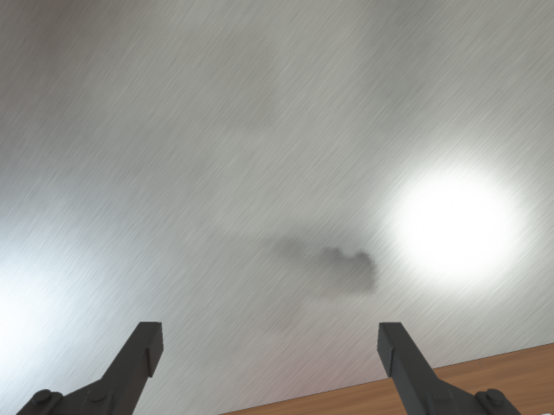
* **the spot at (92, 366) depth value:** 299 millimetres
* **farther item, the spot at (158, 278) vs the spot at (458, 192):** the spot at (158, 278)
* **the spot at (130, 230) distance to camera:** 284 millimetres
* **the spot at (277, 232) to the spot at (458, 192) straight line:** 110 millimetres
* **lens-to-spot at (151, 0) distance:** 268 millimetres
